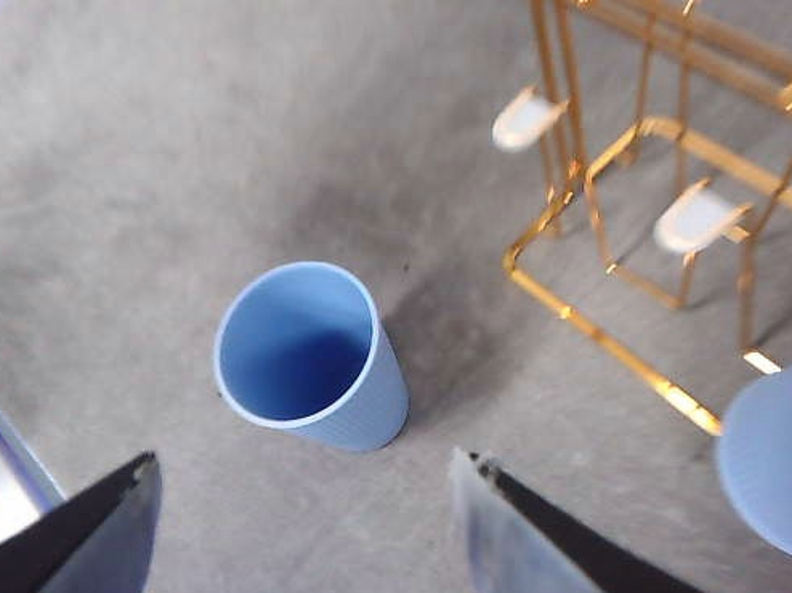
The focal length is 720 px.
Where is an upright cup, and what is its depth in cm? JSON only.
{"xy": [307, 358], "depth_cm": 41.6}
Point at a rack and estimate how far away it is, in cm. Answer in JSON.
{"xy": [701, 220], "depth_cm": 25.6}
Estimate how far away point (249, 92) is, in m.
0.563
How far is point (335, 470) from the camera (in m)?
0.419
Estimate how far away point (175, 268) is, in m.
0.520
